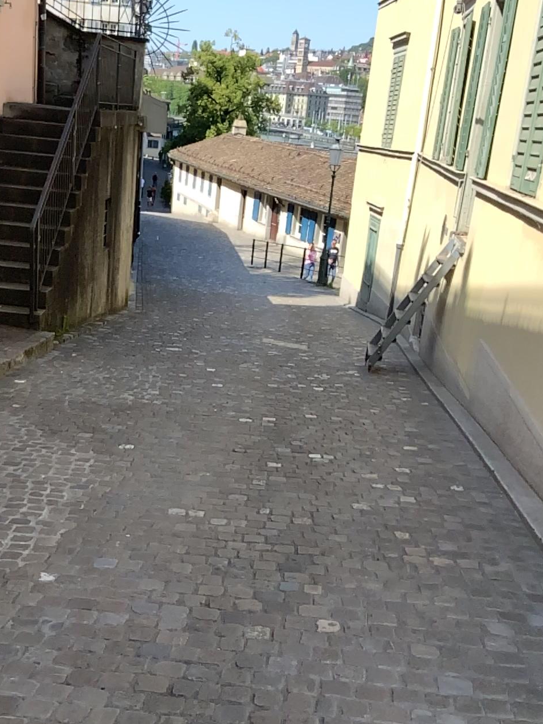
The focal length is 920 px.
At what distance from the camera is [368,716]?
2.62 m

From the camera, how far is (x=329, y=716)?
261cm

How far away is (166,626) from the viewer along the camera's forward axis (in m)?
3.10

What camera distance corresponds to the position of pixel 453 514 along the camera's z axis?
4.55 m

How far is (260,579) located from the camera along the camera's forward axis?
355 centimetres

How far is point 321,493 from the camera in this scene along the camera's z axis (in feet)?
15.5

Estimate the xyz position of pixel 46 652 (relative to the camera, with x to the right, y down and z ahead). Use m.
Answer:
(-0.71, 0.92, 2.85)

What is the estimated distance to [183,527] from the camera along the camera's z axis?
4.08 meters

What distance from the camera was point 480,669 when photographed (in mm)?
2948

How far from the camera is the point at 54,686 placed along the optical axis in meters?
2.66
